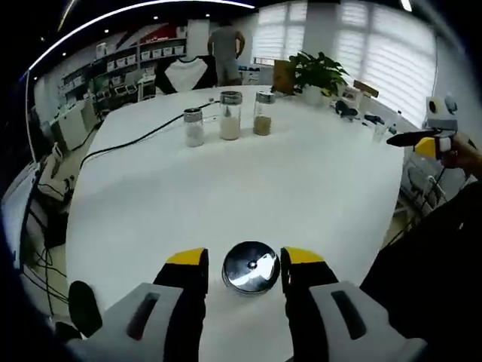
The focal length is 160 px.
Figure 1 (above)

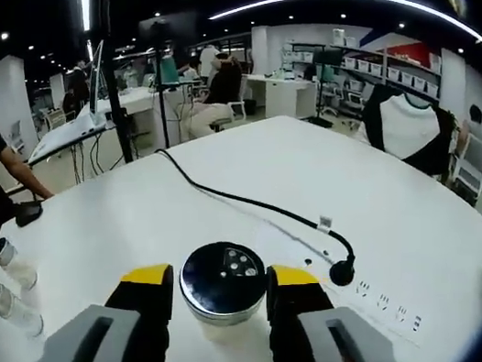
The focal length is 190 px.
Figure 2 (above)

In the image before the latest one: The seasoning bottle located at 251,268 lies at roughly 96 mm from the camera.
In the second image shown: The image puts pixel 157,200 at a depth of 346 mm.
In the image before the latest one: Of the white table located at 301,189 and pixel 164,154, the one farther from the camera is pixel 164,154.
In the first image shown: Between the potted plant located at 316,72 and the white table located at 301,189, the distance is 812 mm.
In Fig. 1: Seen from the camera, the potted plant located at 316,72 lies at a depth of 700 mm.
